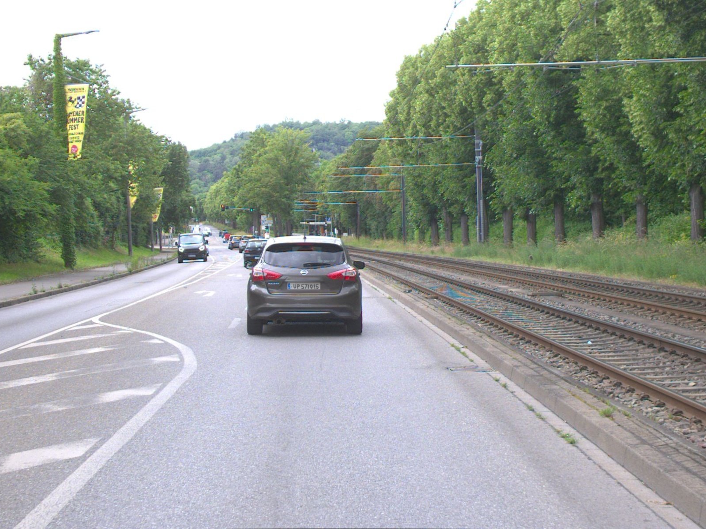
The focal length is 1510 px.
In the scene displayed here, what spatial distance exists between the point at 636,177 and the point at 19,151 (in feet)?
77.3

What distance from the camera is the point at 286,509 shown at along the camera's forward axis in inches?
336

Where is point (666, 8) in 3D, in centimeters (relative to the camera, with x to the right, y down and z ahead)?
(920, -748, 4452)

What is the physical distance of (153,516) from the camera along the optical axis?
839 centimetres

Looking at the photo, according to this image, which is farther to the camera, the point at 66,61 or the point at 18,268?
the point at 66,61

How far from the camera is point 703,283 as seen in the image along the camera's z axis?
1498 inches

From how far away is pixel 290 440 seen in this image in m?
11.2

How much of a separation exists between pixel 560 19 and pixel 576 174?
10.2 metres

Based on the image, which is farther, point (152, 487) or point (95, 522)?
point (152, 487)

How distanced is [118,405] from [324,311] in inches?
337

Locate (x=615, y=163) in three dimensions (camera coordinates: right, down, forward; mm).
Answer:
(11134, -4243, 64127)

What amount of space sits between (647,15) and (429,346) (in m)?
32.2

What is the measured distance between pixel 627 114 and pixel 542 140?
1652 cm

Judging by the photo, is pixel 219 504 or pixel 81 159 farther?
pixel 81 159

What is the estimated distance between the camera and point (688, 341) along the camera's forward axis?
2207 cm

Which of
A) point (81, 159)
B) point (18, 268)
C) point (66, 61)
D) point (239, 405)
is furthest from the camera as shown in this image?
point (66, 61)

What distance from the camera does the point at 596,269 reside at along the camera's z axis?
173ft

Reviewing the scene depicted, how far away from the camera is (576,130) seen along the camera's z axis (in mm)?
67312

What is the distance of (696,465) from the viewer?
928 cm

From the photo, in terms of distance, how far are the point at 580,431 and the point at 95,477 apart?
4146 mm

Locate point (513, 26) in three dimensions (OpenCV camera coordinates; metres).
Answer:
(7.84, -11.56, 73.82)

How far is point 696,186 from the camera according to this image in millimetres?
51397

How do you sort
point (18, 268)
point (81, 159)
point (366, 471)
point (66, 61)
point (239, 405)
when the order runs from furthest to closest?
point (66, 61) > point (81, 159) > point (18, 268) > point (239, 405) > point (366, 471)
